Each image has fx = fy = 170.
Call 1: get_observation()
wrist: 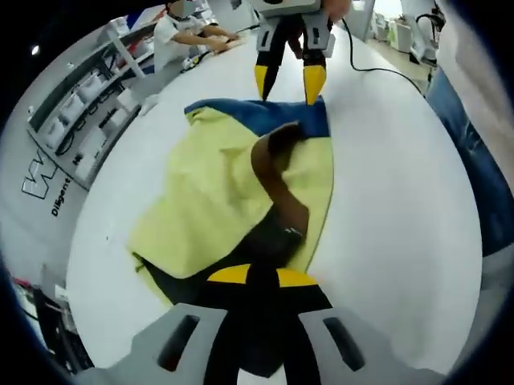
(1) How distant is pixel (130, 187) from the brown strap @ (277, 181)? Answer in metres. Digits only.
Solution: 0.322
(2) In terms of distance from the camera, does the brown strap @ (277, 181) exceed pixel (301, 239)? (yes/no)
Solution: yes
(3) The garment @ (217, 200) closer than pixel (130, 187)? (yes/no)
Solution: yes
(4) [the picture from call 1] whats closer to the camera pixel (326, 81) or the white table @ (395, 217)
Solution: white table @ (395, 217)
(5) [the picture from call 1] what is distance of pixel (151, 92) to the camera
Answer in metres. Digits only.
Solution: 1.410
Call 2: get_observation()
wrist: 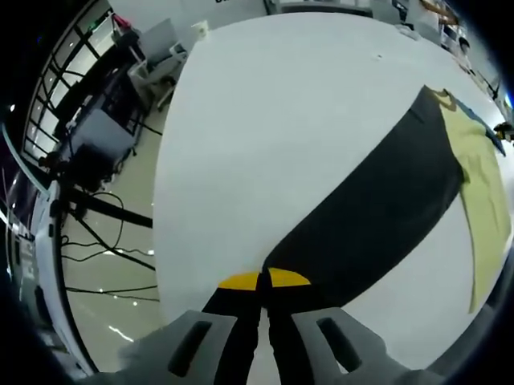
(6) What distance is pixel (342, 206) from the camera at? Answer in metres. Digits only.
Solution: 0.142
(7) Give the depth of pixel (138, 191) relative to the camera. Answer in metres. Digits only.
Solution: 1.240
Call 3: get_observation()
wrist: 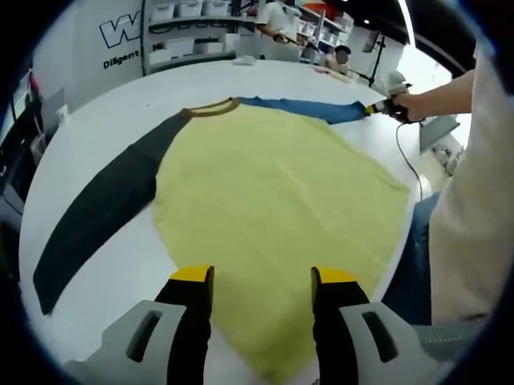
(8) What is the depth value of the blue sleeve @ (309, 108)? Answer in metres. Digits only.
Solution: 0.396
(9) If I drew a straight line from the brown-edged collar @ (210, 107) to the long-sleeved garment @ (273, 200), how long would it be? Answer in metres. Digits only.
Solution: 0.262
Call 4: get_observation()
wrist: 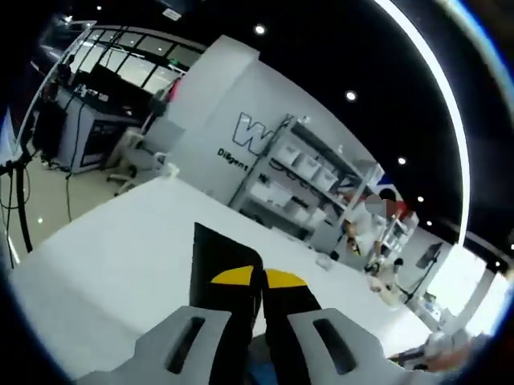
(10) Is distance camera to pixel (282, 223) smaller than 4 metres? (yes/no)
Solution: yes
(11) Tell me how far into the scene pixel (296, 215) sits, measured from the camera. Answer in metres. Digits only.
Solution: 2.401
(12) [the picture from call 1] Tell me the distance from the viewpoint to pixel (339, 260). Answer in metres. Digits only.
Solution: 0.112
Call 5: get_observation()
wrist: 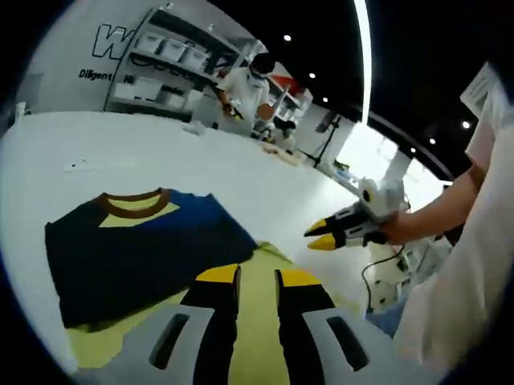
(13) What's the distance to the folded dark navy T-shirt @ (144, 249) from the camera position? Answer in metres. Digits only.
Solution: 0.173
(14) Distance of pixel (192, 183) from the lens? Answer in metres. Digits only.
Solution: 0.385
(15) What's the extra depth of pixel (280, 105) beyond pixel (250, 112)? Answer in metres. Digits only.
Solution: 2.239
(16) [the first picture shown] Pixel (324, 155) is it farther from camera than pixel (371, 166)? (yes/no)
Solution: yes
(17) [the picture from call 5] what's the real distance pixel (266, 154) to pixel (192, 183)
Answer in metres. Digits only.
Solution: 0.858
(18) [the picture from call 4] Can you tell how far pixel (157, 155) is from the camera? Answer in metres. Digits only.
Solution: 1.466
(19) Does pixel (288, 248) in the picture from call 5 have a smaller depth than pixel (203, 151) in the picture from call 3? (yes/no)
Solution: no
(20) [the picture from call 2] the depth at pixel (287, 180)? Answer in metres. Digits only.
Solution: 0.178
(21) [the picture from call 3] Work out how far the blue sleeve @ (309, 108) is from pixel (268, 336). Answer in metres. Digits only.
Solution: 0.464
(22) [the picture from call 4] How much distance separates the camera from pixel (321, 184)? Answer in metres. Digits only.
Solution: 2.259
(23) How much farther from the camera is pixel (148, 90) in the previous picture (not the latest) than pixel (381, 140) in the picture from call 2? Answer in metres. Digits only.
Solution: 2.089
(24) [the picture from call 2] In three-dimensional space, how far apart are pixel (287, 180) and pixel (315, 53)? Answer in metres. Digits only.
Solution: 0.310
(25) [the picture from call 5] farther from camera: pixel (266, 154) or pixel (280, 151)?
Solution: pixel (280, 151)
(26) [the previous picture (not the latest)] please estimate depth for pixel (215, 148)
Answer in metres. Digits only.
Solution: 2.425
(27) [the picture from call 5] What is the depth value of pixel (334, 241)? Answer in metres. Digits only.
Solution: 0.259
